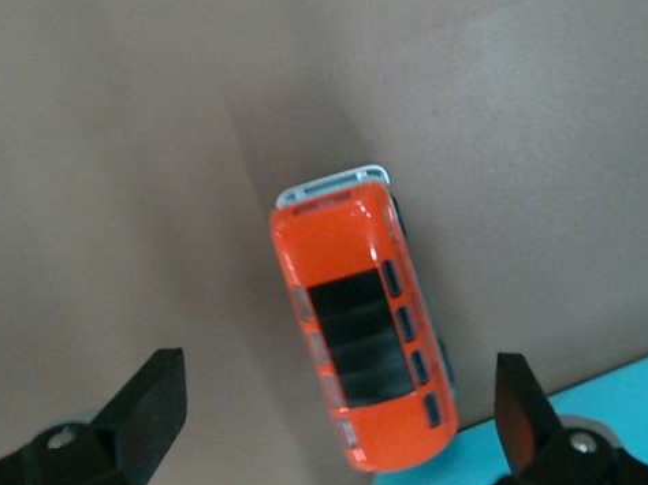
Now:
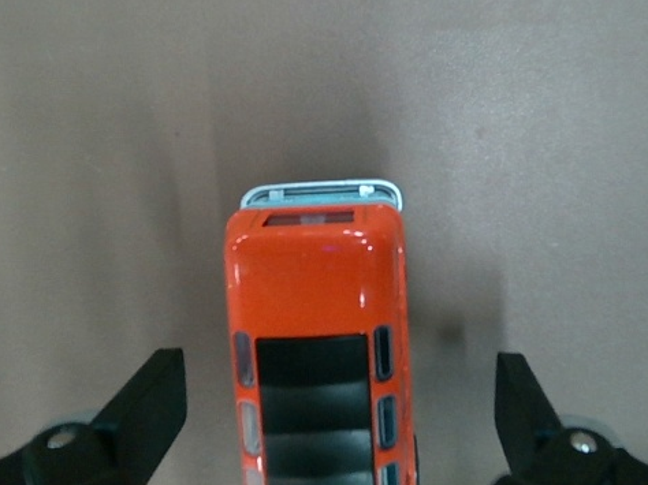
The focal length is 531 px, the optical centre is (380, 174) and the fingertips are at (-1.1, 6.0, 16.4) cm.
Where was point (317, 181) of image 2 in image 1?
[326, 176]
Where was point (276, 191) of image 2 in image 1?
[298, 190]
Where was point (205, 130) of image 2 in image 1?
[239, 160]
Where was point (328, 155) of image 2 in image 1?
[330, 156]
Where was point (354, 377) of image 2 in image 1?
[376, 298]
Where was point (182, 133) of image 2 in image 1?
[222, 166]
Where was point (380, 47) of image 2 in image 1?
[349, 70]
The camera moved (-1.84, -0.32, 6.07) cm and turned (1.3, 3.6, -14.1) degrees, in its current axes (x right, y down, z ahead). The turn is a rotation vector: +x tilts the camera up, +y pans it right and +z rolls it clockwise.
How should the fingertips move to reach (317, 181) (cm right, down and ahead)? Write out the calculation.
Same point in image 1: (326, 176)
Lens distortion: small
With the camera's turn undone = (326, 176) rotated by (-1.3, -3.6, 14.1) degrees = (292, 171)
Parallax in x = 292 − 317 = -25 px
Pixels from centre = 292 − 380 = -88 px
Depth = (focal length × move right − pixels from centre × move ahead) / parallax = (531 × (-1.84) − (-88) × 6.07) / (-25) = (-977.04 − (-534.16)) / (-25) = -442.88 / (-25) = 17.7 cm
Right of the camera = (x − centre x) × depth / focal length = (317 − 380) × 17.7 / 531 = -2.1 cm
Down from the camera = (y − centre y) × depth / focal length = (181 − 174) × 17.7 / 531 = 0.2 cm
Offset = (right, down, depth) − fingertips = (-2.1, 0.2, 17.7) − (-1.1, 6.0, 16.4) = (-1.0, -5.8, 1.3) cm
Is that point where the fingertips would close? no
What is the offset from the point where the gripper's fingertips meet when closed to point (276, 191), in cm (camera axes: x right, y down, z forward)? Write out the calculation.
Same point in image 1: (298, 190)
Lens distortion: small, but the parallax is too slight for a reliable depth
Depth by eye ≈ 15.2 cm
Right of the camera = (x − centre x) × depth / focal length = (276 − 380) × 15.2 / 531 = -3.0 cm
Down from the camera = (y − centre y) × depth / focal length = (191 − 174) × 15.2 / 531 = 0.5 cm
Offset = (right, down, depth) − fingertips = (-3.0, 0.5, 15.2) − (-1.1, 6.0, 16.4) = (-1.9, -5.5, -1.2) cm
Is that point where the fingertips would close? no
